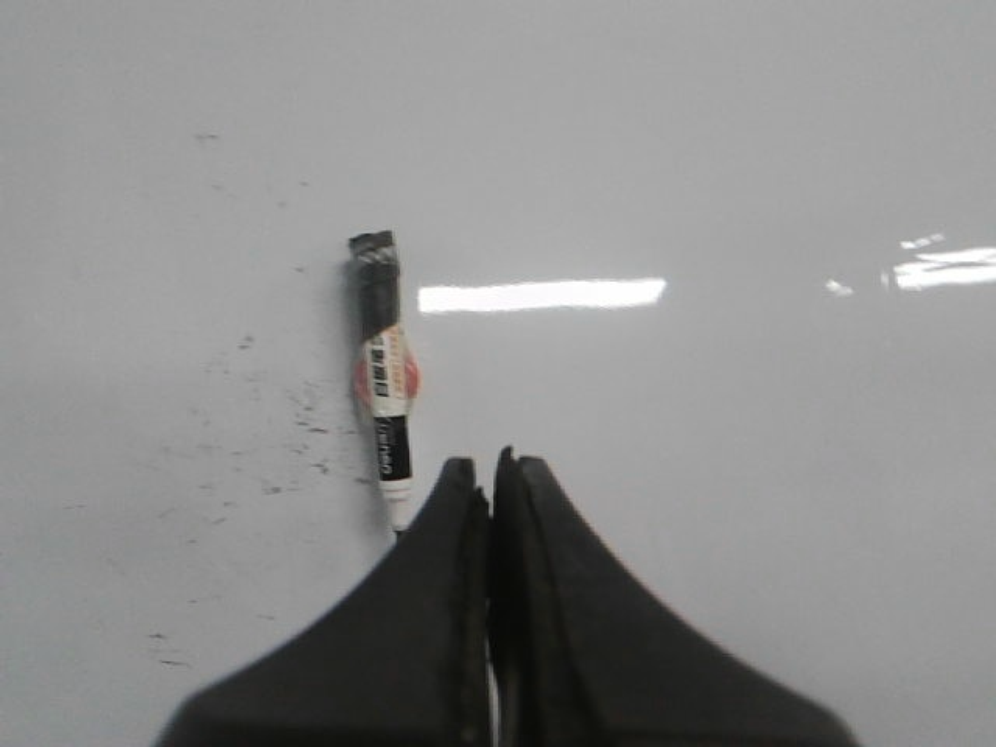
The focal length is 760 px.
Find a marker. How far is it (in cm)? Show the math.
Position in the image: (385, 380)
Edges: (380, 232), (392, 528)
Size in pixels = sqrt((392 - 380)**2 + (528 - 232)**2) = 296 px
True size ~ 13.0 cm
Depth = focal length * true size / size in pixels = 760 * 13.0 / 296 = 33.4 cm
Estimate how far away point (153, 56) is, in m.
0.339
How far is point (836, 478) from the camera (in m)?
0.391
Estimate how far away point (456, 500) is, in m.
0.107
